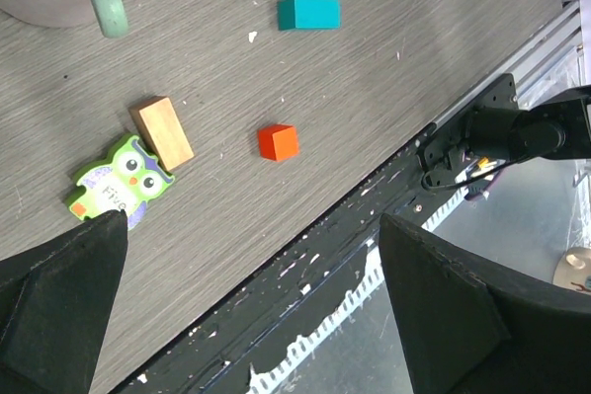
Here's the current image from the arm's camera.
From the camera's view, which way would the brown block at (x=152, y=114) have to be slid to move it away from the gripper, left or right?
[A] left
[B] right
[A] left
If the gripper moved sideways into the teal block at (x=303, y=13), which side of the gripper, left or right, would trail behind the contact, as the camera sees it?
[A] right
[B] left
[B] left
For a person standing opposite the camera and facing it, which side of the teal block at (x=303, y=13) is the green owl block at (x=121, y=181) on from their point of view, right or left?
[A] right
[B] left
[A] right
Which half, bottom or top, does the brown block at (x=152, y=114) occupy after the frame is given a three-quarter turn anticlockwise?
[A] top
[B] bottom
[A] top
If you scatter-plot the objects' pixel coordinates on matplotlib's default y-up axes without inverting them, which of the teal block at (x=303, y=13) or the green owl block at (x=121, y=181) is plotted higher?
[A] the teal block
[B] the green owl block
[B] the green owl block
